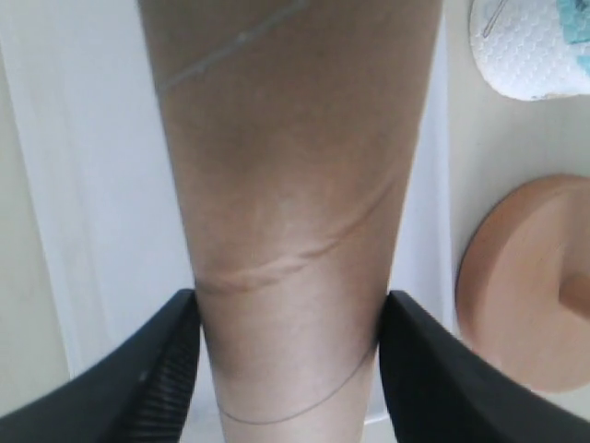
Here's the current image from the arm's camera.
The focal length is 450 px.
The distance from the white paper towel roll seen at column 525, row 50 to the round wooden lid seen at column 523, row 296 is 129 mm.
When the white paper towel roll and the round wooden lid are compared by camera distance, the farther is the round wooden lid.
